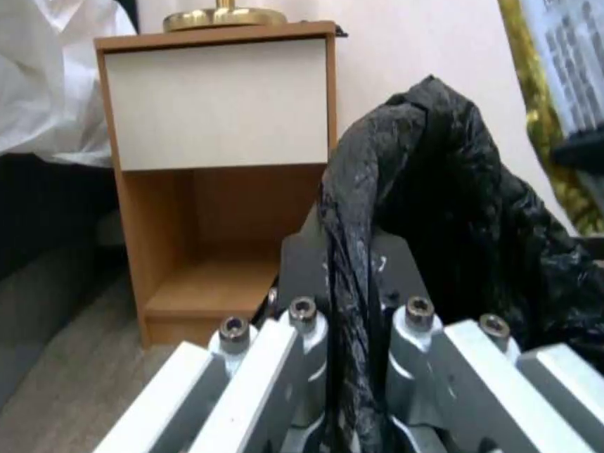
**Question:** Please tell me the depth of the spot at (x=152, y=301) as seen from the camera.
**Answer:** 686 mm

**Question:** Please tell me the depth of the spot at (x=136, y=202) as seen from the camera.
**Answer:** 638 mm

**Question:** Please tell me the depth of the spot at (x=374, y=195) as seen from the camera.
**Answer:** 127 mm

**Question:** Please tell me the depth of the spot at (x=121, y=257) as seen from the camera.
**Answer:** 986 mm

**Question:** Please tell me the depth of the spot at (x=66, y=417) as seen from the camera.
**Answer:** 545 mm

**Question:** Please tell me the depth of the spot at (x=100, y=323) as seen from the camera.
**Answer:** 755 mm

